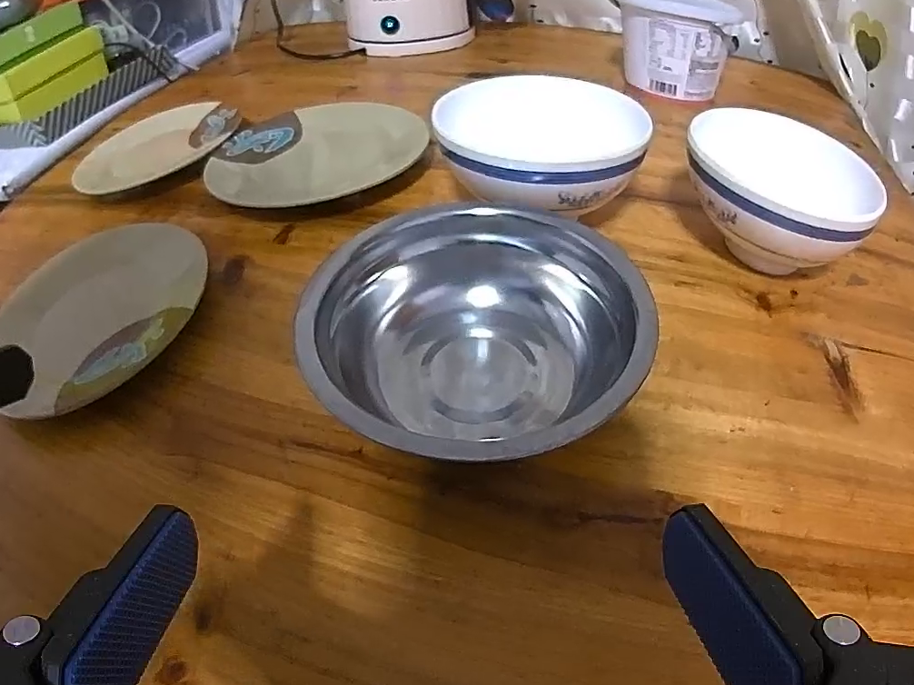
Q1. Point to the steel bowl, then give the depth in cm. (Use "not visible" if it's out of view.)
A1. 473,322, 24 centimetres

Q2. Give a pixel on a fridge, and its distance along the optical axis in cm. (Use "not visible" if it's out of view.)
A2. not visible

